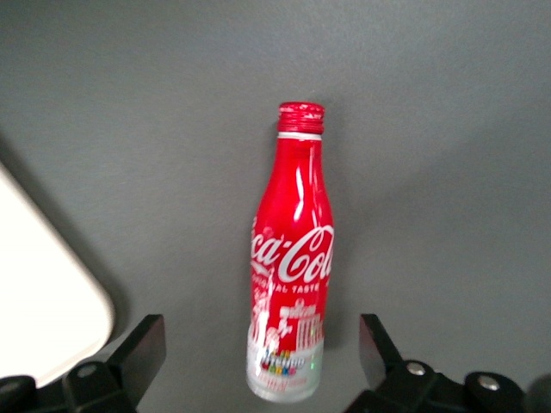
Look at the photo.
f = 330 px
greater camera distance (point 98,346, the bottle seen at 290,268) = point 98,346
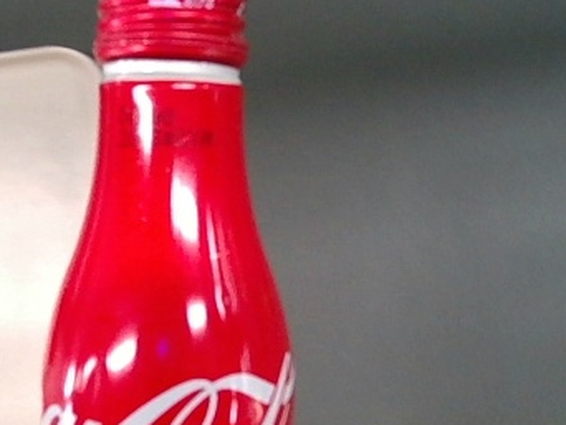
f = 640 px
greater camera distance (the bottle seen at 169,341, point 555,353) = point 555,353
